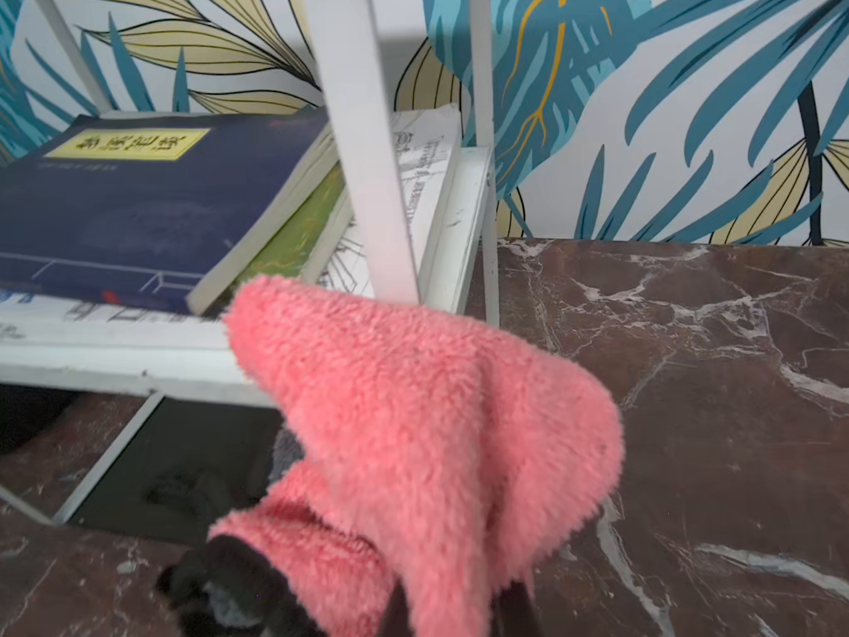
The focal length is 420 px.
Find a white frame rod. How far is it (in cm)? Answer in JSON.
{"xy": [351, 95], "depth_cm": 8.1}
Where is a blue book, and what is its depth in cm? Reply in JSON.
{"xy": [134, 215], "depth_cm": 18.3}
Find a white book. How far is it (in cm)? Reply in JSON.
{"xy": [426, 132], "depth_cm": 26.4}
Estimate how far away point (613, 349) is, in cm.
38.3
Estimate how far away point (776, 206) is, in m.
0.480
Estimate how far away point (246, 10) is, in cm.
45.1
